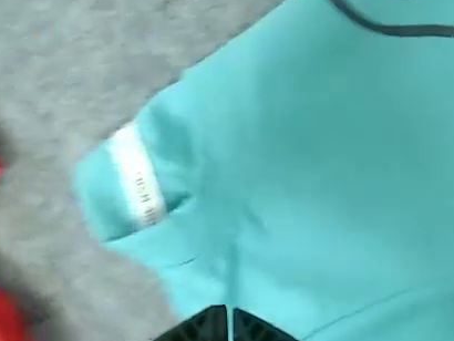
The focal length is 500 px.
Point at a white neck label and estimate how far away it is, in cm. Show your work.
Location: (136, 184)
Edge pixels: (120, 179), (153, 168)
Apparent span = √((153 − 120)² + (179 − 168)²) = 35 px
Actual span ≈ 1.4 cm
Depth = focal length × actual span ÷ apparent span = 500 × 1.4 ÷ 35 = 20.0 cm
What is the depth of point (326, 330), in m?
0.205
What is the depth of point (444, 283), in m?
0.197
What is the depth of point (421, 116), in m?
0.196
